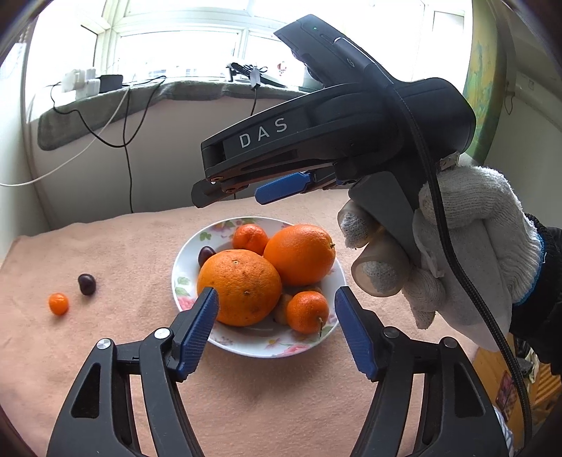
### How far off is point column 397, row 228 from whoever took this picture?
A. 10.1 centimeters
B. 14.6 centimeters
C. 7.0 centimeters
A

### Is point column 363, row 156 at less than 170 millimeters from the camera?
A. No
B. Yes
B

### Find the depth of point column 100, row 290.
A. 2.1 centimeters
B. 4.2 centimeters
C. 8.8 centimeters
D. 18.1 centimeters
D

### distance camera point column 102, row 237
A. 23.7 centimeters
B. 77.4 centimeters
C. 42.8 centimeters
A

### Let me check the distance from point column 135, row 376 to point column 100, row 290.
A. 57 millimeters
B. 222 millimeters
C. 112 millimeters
C

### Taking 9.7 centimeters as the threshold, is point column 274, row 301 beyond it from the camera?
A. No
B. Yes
B

